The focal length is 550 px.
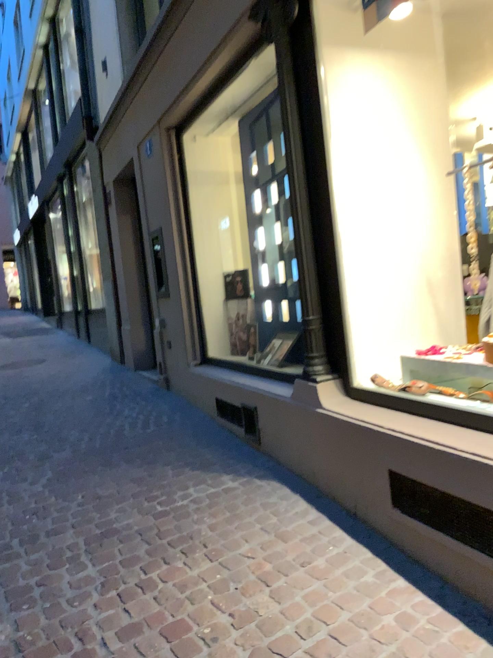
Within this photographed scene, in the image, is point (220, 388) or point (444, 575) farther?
point (220, 388)

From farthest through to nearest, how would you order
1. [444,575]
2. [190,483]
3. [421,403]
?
1. [190,483]
2. [421,403]
3. [444,575]

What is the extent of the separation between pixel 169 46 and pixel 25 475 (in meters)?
3.19

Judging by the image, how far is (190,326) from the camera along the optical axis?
482 centimetres

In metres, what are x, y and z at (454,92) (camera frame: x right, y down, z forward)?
(1.53, -1.68, 4.00)

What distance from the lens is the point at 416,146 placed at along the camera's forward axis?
9.69 ft

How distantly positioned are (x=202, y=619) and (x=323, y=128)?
2258 millimetres

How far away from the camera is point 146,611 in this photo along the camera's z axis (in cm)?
205

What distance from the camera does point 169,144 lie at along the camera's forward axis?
469cm

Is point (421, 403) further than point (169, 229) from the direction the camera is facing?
No

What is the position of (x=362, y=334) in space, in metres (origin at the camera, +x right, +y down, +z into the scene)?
(0.60, 0.06, 2.84)

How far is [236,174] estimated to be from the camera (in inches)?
192

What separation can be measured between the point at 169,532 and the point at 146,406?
2.34 m

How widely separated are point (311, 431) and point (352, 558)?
74cm

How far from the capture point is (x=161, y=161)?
4.78 meters

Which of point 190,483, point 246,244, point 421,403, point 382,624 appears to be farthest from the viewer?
point 246,244

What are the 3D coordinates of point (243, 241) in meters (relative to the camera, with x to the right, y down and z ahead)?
(-0.01, -0.71, 4.85)

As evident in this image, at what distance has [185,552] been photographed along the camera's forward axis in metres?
2.41

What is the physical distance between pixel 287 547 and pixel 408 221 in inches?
69.4

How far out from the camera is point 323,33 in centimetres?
276

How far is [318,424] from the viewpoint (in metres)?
2.78

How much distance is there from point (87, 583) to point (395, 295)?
201cm

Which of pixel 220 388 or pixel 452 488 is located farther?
pixel 220 388
